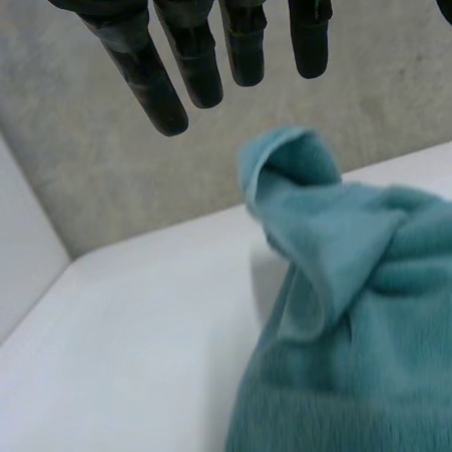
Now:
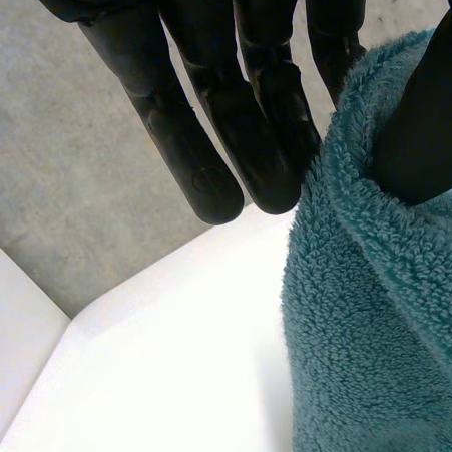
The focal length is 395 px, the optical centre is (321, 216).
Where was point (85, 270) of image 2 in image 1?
[94, 222]
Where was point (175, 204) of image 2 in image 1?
[184, 186]
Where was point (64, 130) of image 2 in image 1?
[107, 102]
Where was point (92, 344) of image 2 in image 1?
[87, 288]
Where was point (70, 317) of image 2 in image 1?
[73, 259]
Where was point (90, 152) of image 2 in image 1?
[124, 125]
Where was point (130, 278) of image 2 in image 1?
[131, 238]
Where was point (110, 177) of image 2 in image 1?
[135, 150]
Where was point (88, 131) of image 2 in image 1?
[127, 108]
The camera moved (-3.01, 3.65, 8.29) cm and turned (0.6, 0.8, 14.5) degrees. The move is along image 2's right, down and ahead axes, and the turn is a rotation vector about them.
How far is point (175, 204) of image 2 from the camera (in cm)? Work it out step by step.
In image 1: (184, 186)
Lens distortion: small
Without the rotation = (184, 186) rotated by (-0.6, -0.8, -14.5) degrees = (175, 226)
Disparity in y = 226 - 204 = 22 px
Pixels from centre = 226 - 216 = 10 px
Depth = (focal length * move down - pixels from centre * move ahead) / disparity = (395 * 3.65 - 10 * 8.29) / 22 = (1441.75 - 82.9) / 22 = 1358.85 / 22 = 61.8 cm
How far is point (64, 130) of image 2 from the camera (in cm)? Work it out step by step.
In image 1: (107, 102)
Lens distortion: small
Without the rotation = (107, 102) rotated by (-0.6, -0.8, -14.5) degrees = (79, 164)
Disparity in y = 164 - 130 = 34 px
Pixels from centre = 164 - 216 = -52 px
Depth = (focal length * move down - pixels from centre * move ahead) / disparity = (395 * 3.65 - (-52) * 8.29) / 34 = (1441.75 - (-431.08)) / 34 = 1872.83 / 34 = 55.1 cm
